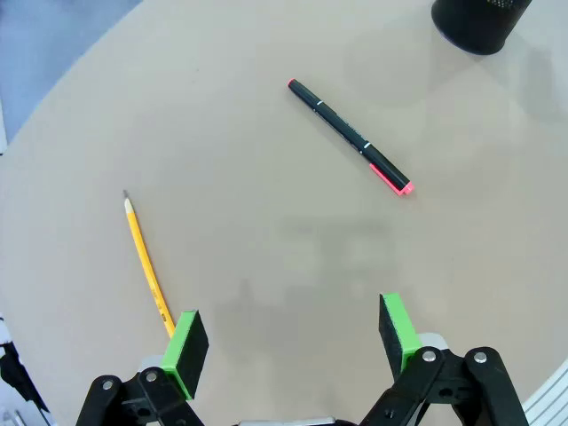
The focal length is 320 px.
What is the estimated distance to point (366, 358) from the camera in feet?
0.766

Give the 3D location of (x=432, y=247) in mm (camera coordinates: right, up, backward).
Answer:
(115, -21, -234)

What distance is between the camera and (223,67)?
278 mm

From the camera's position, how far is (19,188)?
0.315 m

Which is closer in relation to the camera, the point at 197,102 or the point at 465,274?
the point at 465,274

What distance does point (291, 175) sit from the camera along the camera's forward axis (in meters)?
0.257

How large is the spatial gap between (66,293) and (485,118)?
44.7 centimetres

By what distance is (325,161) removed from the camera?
10.00 inches

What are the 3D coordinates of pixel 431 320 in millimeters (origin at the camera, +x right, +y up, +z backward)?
(115, -80, -228)

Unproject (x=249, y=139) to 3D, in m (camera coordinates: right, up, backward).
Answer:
(-0.030, 0.068, -0.266)

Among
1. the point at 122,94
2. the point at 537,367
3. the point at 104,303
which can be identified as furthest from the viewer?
the point at 122,94

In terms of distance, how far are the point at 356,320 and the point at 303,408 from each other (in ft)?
0.289

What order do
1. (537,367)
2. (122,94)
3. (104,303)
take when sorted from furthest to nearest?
(122,94) > (104,303) > (537,367)

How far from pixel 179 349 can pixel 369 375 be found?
177mm

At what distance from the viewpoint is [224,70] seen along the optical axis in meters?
0.277

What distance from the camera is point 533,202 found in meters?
0.221

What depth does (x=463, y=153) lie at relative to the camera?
0.236m

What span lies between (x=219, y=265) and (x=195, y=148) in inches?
4.13

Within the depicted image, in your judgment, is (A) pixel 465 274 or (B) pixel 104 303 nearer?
(A) pixel 465 274

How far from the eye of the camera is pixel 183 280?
26.4 centimetres

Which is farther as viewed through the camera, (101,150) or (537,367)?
(101,150)

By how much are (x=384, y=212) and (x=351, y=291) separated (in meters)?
0.066

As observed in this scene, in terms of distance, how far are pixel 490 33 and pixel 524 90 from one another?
0.066 meters
